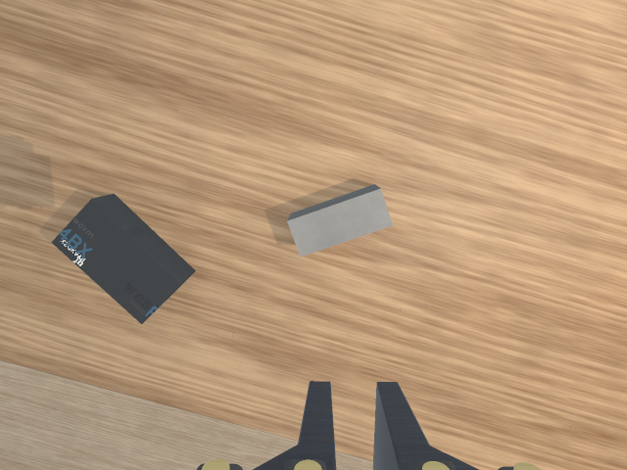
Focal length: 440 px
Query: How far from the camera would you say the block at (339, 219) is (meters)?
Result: The distance from the camera to the block at (339, 219) is 0.361 meters.
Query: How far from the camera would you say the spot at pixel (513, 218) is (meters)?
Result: The distance from the camera to the spot at pixel (513, 218) is 0.401 meters.
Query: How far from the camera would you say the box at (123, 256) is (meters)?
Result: The distance from the camera to the box at (123, 256) is 0.372 meters.
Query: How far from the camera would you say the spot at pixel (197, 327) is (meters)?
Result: The distance from the camera to the spot at pixel (197, 327) is 0.428 meters.
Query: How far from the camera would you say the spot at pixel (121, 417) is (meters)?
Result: The distance from the camera to the spot at pixel (121, 417) is 1.283 meters.
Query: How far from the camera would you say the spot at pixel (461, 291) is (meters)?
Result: The distance from the camera to the spot at pixel (461, 291) is 0.415 meters.
